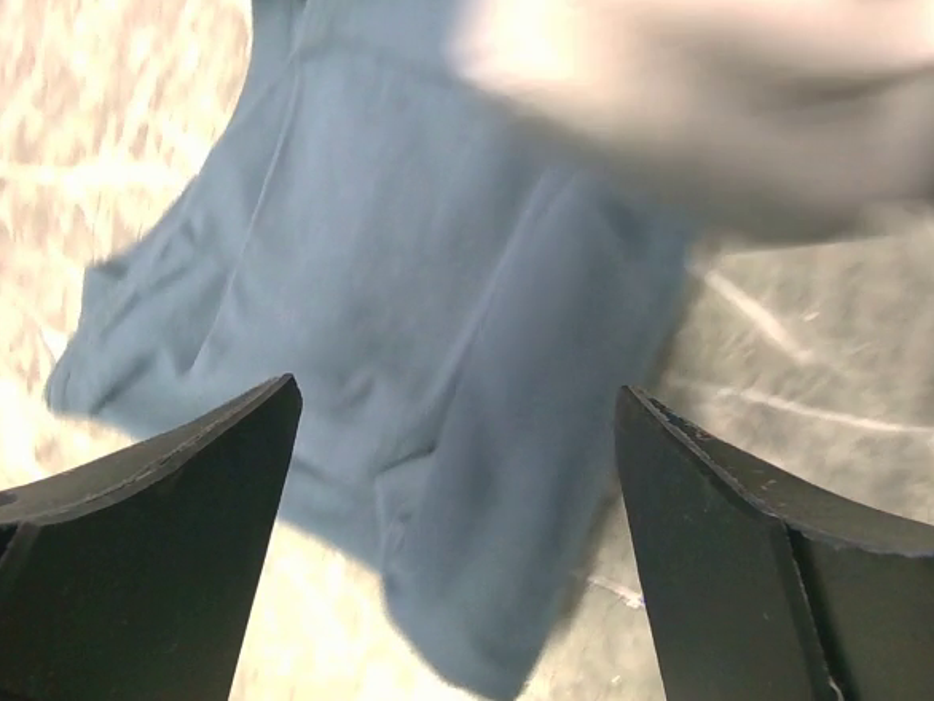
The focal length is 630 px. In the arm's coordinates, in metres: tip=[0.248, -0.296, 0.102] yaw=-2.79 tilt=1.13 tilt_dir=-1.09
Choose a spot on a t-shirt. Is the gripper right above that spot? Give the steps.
T-shirt: at (435, 303)
Going straight down, the gripper lands at: (526, 423)
Error right in the image ≈ -0.038 m
Error up in the image ≈ 0.048 m
Image right, in the arm's axes = (cos(yaw), sin(yaw)) = (cos(-2.79), sin(-2.79)) = (-0.939, -0.344)
Image up, in the arm's axes = (-sin(yaw), cos(yaw)) = (0.344, -0.939)
Move = error right × image right + error up × image up = -0.038 × (-0.939, -0.344) + 0.048 × (0.344, -0.939) = (0.052, -0.032) m
Goal = tip + move = (0.248, -0.296) + (0.052, -0.032) = (0.300, -0.328) m
Length of the move = √(0.052² + (-0.032)²) = 0.061 m
Lined up (within 0.02 m)? 0.061 ≥ 0.02, so no
